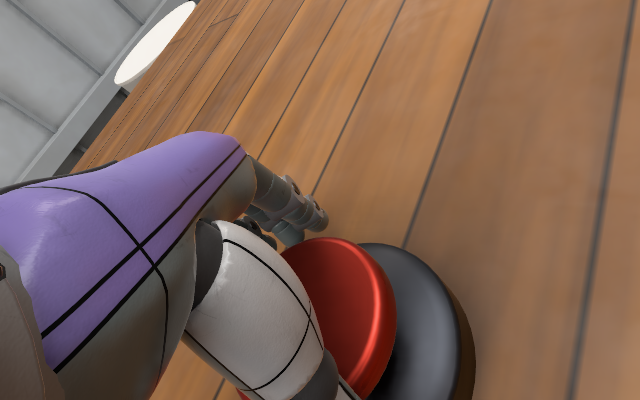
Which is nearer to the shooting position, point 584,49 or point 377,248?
point 377,248

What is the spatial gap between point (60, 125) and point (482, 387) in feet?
11.289

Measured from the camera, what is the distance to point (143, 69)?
984 mm

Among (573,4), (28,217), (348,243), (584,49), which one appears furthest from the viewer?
(573,4)

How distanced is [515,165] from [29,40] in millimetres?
3482

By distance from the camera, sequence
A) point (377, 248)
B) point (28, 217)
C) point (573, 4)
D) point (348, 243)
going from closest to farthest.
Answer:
point (28, 217), point (348, 243), point (377, 248), point (573, 4)

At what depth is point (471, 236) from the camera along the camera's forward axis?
0.187m

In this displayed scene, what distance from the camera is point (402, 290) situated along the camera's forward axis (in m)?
0.167

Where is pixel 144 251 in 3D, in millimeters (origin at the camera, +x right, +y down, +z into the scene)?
(-30, 9, 69)

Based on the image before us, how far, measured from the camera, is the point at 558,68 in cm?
21.2

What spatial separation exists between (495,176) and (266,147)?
0.638 feet

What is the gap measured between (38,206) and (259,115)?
0.324m

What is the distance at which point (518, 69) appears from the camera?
0.744 feet

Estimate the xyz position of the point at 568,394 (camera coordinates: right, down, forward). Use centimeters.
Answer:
(8.3, 6.5, 13.5)

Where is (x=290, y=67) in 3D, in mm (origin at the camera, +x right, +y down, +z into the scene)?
(-29, -130, 396)

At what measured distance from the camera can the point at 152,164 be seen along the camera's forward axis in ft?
0.305

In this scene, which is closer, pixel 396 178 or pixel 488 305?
pixel 488 305

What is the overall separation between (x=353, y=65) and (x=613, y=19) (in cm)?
17.5

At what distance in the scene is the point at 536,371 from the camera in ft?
0.472

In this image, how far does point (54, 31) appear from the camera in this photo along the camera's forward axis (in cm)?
281.7

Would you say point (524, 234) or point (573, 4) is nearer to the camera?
point (524, 234)

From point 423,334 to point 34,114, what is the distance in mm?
3341

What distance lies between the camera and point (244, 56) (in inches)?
19.12
